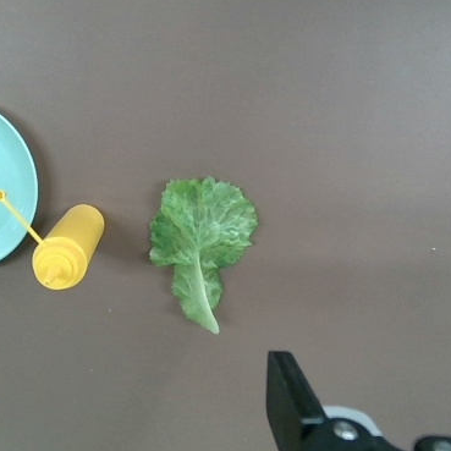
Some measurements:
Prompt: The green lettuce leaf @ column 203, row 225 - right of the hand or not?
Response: yes

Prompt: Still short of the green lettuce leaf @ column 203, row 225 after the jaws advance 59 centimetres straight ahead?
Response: no

